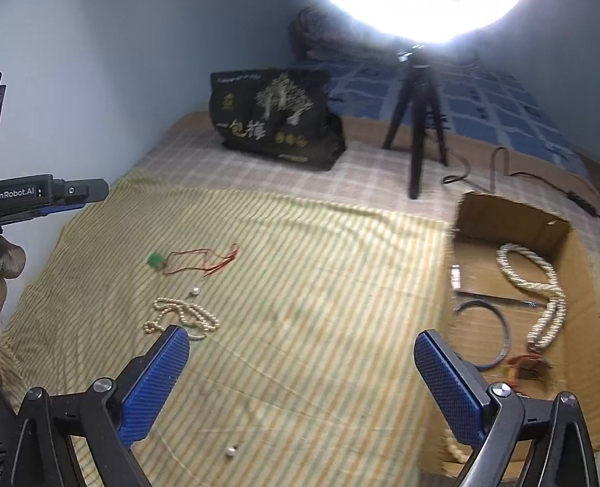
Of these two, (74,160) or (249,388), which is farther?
(74,160)

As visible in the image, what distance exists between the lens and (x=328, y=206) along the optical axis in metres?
0.35

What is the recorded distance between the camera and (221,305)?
276 mm

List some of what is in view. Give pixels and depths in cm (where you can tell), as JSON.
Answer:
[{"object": "loose pearl", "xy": [231, 451], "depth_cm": 17.7}, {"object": "blue bangle", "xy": [506, 336]}, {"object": "cardboard box", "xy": [578, 259]}, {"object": "long pearl necklace", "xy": [538, 281]}, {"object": "cloth", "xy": [320, 272], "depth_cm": 28.8}]

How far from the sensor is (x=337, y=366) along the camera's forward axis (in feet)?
0.73

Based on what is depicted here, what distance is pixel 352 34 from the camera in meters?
0.83

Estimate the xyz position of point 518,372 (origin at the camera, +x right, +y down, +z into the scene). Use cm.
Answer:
(20.0, 11.7, 17.7)

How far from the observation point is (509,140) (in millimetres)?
469

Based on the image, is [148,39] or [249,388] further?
[148,39]

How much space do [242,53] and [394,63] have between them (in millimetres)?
572

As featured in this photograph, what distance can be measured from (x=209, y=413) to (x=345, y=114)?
583 mm

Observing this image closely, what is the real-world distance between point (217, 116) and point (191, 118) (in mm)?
205

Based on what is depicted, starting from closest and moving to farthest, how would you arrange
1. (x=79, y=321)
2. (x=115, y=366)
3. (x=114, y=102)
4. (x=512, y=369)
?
(x=512, y=369) < (x=115, y=366) < (x=79, y=321) < (x=114, y=102)

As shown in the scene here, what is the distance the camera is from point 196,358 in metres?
0.24

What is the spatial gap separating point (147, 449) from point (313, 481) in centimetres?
15.5

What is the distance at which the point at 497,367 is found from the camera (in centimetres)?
18.7

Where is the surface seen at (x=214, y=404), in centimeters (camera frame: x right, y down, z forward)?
(-7.5, 14.2, 20.9)

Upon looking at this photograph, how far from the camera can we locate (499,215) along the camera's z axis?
0.825 ft
